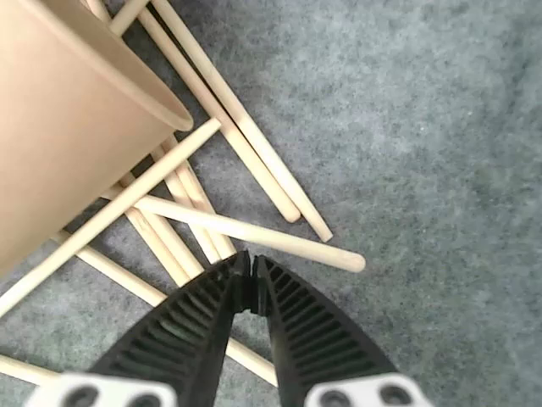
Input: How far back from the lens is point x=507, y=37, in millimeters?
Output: The camera is 127 millimeters from point x=507, y=37.
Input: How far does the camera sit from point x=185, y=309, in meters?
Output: I'd estimate 0.100 meters.
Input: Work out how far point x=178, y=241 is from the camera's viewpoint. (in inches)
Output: I'd estimate 5.5 inches.
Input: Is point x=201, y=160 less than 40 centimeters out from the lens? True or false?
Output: True.
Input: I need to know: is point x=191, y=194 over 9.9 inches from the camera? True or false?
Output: False.
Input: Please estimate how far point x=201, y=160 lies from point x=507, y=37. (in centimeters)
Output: Somewhere around 11.4 centimeters.
